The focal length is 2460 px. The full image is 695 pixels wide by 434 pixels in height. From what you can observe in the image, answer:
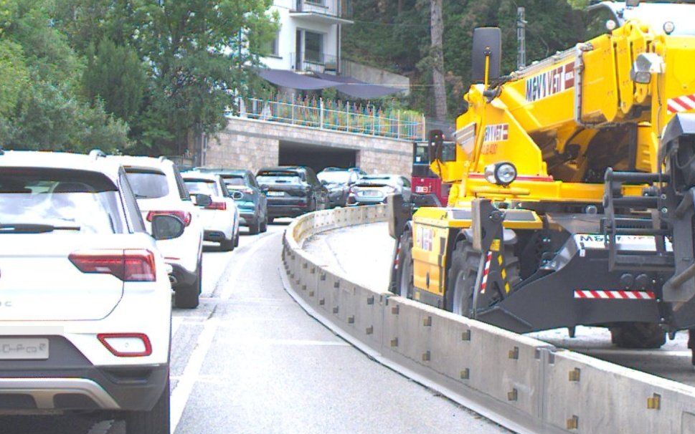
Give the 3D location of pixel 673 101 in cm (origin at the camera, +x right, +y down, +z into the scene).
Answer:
(234, -82, 1774)

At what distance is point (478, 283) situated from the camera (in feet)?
63.4

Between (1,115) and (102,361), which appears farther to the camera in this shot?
(1,115)

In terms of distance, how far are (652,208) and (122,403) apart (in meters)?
6.30

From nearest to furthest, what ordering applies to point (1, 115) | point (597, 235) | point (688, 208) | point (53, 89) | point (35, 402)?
point (35, 402) → point (688, 208) → point (597, 235) → point (1, 115) → point (53, 89)

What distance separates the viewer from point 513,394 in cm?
1526

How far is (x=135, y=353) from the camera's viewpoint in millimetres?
11351

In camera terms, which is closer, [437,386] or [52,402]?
[52,402]

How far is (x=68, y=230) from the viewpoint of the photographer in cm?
1155

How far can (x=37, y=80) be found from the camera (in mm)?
75404

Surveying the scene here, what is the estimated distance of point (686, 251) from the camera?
1672cm

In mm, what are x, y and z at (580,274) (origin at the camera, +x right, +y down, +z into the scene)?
(1735, 429, 18380)

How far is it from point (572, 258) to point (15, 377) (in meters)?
7.81

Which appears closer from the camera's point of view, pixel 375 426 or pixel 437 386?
pixel 375 426

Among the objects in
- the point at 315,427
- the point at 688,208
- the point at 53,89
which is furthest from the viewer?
the point at 53,89

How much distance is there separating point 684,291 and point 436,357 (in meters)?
2.49

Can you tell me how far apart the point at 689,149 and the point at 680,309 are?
1985 mm

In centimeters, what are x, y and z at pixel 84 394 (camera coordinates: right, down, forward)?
(-120, 81, 1124)

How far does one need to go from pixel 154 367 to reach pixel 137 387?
0.14 meters

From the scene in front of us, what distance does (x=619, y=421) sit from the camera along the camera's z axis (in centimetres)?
1258

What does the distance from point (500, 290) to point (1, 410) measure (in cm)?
706

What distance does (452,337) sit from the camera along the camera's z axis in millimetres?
17418

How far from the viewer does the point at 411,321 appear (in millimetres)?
19341
